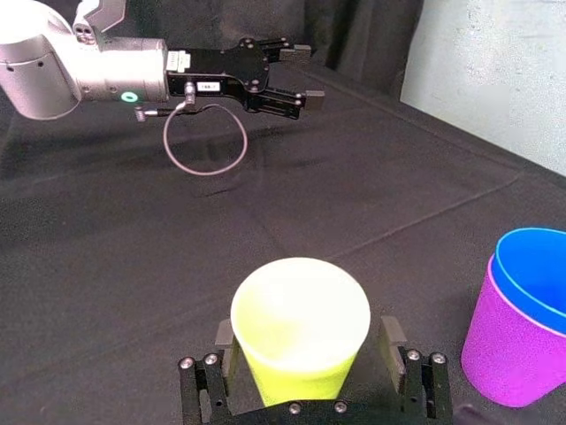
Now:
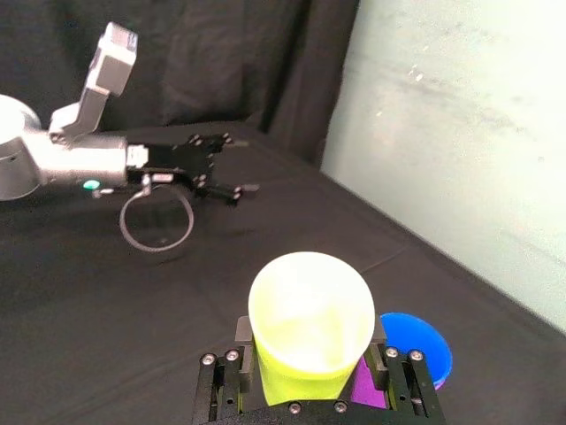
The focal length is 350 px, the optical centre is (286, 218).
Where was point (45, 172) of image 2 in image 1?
[78, 82]
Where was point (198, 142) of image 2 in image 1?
[250, 45]
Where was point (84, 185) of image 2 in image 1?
[122, 97]
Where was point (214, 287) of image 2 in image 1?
[275, 218]
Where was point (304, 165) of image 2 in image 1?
[380, 95]
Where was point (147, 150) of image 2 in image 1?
[189, 55]
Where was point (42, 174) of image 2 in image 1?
[76, 86]
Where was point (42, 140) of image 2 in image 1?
[70, 41]
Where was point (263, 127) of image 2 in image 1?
[331, 63]
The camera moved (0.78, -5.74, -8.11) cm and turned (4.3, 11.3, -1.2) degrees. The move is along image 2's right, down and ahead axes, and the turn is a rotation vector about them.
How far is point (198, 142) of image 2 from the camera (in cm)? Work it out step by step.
In image 1: (250, 45)
Lens distortion: small
Without the rotation = (250, 45) rotated by (-4.3, -11.3, 1.2) degrees = (184, 69)
Shift in y = 69 - 142 = -73 px
Pixels from centre = 69 - 218 = -149 px
Depth = (focal length * move down - pixels from centre * move ahead) / shift = (350 * (-5.74) - (-149) * (-8.11)) / (-73) = (-2009 - 1208.39) / (-73) = -3217.39 / (-73) = 44.1 cm
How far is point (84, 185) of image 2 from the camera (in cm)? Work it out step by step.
In image 1: (122, 97)
Lens distortion: small
Without the rotation = (122, 97) rotated by (-4.3, -11.3, 1.2) degrees = (36, 109)
Shift in y = 109 - 185 = -76 px
Pixels from centre = 109 - 218 = -109 px
Depth = (focal length * move down - pixels from centre * move ahead) / shift = (350 * (-5.74) - (-109) * (-8.11)) / (-76) = (-2009 - 883.99) / (-76) = -2892.99 / (-76) = 38.1 cm
